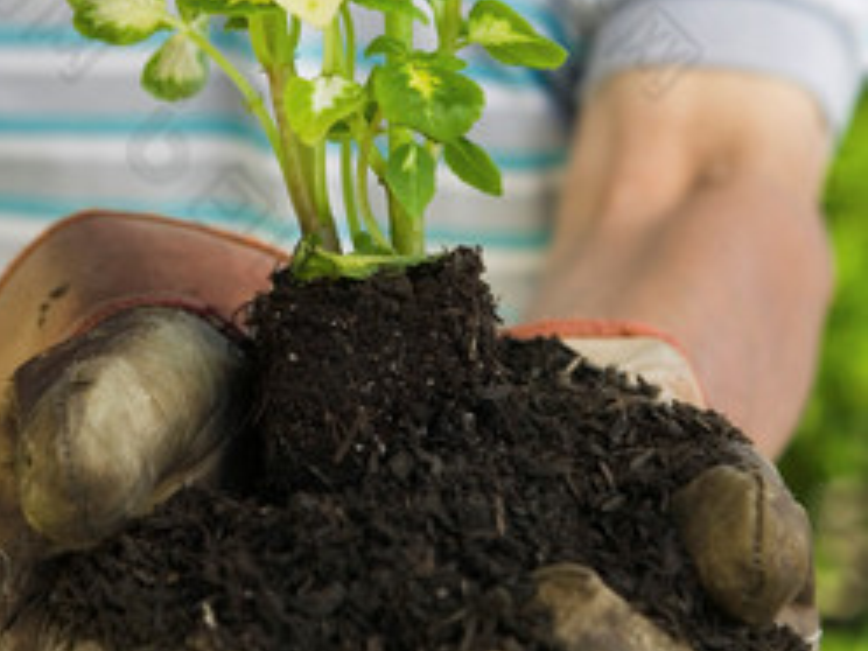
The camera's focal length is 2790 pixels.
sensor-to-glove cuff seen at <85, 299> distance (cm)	72.8
